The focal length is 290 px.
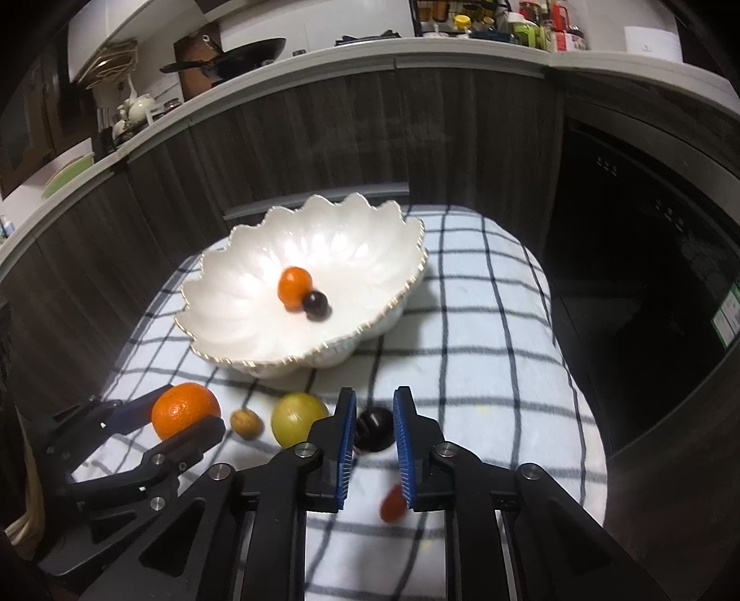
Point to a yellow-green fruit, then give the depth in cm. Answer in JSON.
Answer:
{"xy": [299, 419], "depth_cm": 18.7}

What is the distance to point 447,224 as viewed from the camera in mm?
405

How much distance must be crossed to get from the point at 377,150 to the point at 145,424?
0.71 meters

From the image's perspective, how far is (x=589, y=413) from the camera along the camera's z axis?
18.6cm

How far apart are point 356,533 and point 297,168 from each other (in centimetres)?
77.9

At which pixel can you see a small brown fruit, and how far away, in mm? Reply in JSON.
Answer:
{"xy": [246, 422], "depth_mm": 210}

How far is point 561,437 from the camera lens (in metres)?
0.17

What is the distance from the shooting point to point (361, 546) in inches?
5.84

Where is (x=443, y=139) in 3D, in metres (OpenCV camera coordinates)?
(0.170, -0.435, 0.580)

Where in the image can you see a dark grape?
[375, 428]

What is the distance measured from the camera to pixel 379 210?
1.144 feet

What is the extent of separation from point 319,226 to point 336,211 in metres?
0.03

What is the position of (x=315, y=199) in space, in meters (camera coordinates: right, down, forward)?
(-0.084, -0.172, 0.380)

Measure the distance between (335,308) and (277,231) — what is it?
0.545 ft

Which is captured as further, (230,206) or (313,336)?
(230,206)

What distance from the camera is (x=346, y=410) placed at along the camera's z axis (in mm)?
99

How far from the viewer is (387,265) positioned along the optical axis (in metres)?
0.33

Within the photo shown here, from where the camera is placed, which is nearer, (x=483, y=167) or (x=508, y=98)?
(x=508, y=98)

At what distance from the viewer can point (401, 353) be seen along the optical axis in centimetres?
26.2

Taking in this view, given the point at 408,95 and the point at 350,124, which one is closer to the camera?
the point at 408,95
